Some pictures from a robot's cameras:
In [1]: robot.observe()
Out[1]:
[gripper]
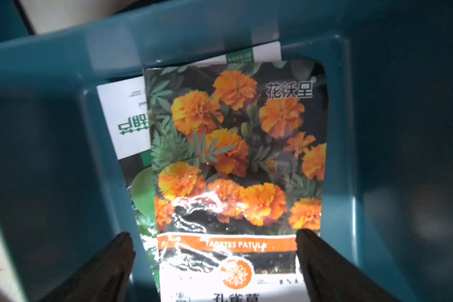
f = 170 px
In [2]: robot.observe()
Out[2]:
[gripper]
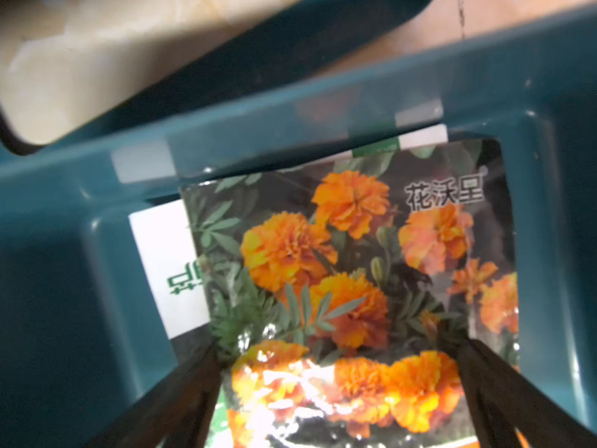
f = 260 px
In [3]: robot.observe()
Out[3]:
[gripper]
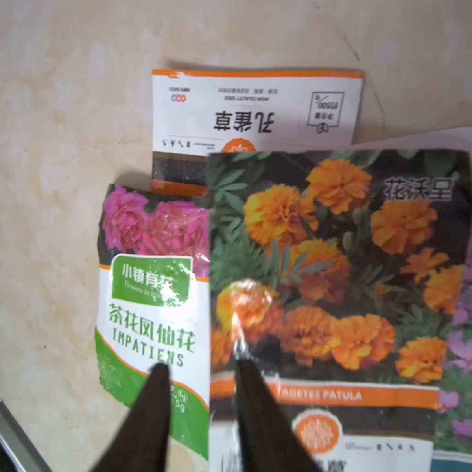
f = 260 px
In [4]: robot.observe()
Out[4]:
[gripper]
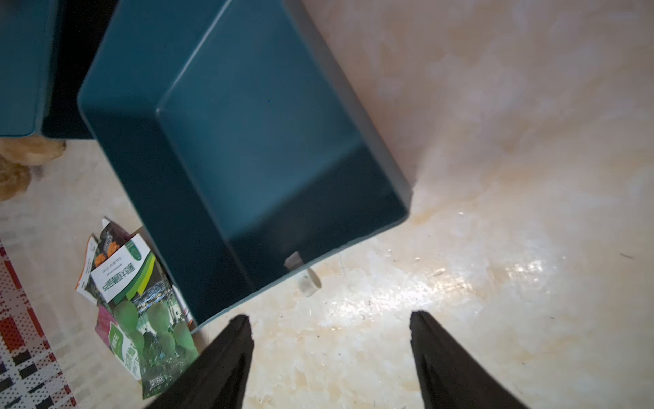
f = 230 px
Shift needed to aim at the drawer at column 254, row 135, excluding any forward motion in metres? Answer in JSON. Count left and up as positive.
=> {"left_m": 0.064, "up_m": 0.048}
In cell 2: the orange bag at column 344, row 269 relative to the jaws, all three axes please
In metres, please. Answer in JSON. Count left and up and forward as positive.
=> {"left_m": -0.002, "up_m": 0.031, "forward_m": 0.012}
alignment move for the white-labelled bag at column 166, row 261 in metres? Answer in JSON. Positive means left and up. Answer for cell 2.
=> {"left_m": 0.065, "up_m": 0.031}
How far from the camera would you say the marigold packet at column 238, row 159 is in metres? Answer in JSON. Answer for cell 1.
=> {"answer_m": 0.111}
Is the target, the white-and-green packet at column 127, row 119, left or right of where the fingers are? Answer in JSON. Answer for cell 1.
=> {"answer": "left"}
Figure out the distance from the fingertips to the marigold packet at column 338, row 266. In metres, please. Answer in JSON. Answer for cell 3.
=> {"answer_m": 0.083}
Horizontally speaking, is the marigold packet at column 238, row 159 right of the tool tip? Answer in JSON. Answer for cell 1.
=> {"answer": true}
